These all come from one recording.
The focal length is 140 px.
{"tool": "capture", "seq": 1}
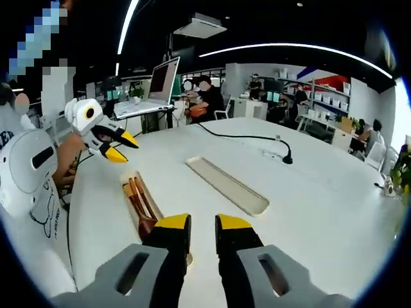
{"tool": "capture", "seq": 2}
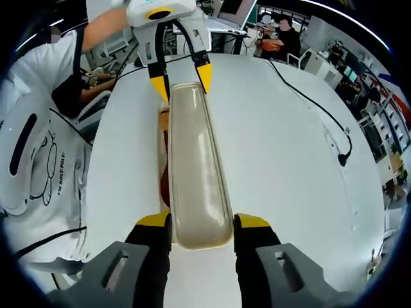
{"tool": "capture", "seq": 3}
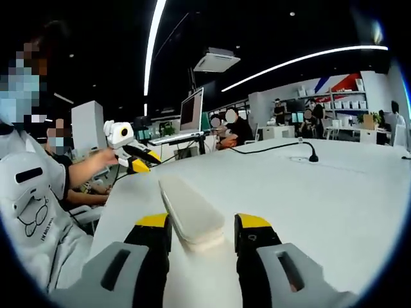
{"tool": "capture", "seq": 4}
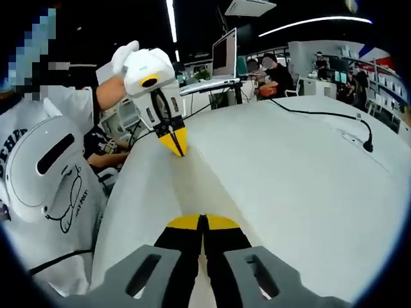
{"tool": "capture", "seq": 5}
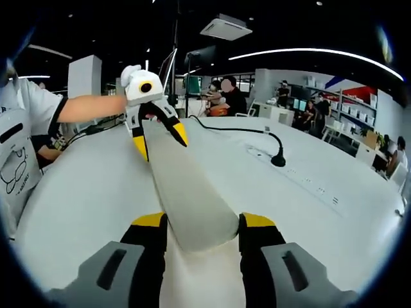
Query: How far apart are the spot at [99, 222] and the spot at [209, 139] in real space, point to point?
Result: 356 mm
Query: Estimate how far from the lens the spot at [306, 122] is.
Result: 2933 mm
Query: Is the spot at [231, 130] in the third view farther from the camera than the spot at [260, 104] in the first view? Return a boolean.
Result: false
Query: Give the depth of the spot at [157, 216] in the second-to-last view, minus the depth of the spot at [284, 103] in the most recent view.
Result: -3311 mm
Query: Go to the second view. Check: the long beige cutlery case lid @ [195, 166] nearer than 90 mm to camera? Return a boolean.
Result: false
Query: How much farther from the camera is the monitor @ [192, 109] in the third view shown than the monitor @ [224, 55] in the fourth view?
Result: 260 mm
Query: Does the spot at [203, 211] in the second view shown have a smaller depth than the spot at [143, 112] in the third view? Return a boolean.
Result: true
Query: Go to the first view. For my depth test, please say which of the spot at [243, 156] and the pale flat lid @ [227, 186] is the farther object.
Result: the spot at [243, 156]
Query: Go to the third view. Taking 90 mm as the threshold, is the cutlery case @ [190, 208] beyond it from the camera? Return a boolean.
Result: true
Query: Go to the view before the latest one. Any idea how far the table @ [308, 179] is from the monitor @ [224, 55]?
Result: 640 mm
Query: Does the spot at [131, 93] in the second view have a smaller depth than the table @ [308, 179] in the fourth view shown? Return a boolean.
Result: false
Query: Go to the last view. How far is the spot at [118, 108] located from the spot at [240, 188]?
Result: 347 mm
